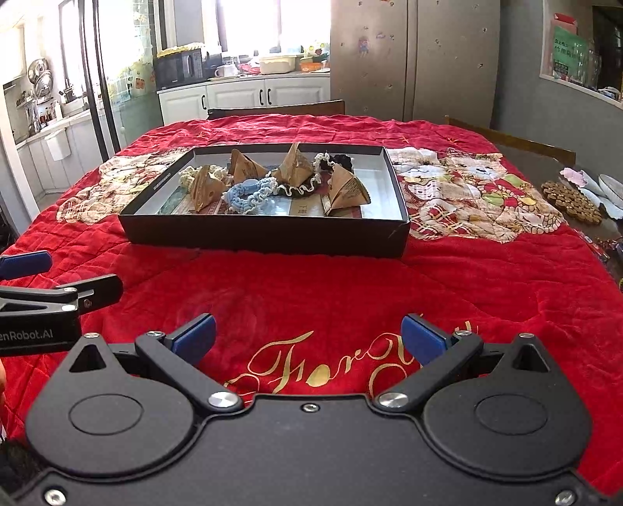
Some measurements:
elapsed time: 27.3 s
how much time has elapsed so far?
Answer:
27.3 seconds
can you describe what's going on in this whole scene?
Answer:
a black gripper with blue-tipped fingers faces a table covered with a red quilted cloth. on the table is a shallow black tray holding folded brown paper pieces and some ruffled fabric bands. behind it there's a kitchen area with white cabinets, a microwave and a bright window.
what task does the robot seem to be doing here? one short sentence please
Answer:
it seems to be getting ready to pick up or sort the small items on the table.
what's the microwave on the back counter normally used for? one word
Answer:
heating
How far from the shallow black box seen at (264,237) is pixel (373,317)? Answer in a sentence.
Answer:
The straight-line distance between pixel (373,317) and the shallow black box seen at (264,237) is 12.5 centimetres.
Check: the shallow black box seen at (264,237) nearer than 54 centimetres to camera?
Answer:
yep
